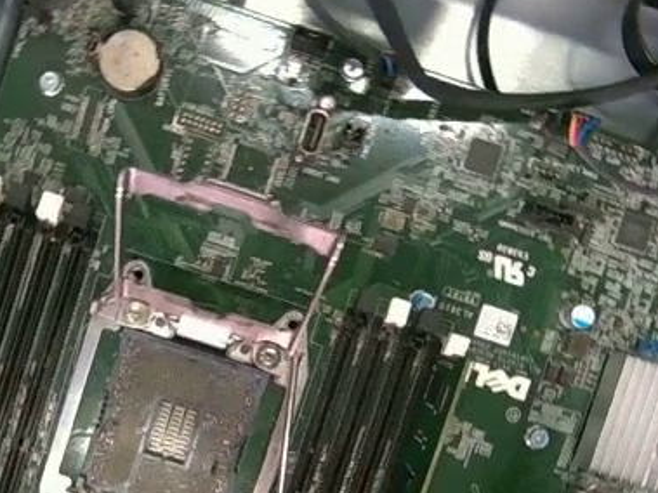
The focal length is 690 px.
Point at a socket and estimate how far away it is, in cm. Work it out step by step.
Position in the image: (174, 415)
Edges: (101, 414), (238, 454)
Span in the image = sqrt((238 - 101)**2 + (454 - 414)**2) = 143 px
Physical span ~ 4.8 cm
Distance = focal length * physical span / span in the image = 690 * 4.8 / 143 = 23.2 cm
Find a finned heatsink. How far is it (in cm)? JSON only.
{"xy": [657, 426], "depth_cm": 22.9}
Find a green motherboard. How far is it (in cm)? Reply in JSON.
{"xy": [528, 348], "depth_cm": 24.0}
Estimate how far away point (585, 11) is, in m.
0.25
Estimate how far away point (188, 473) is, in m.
0.23
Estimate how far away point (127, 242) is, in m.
0.24
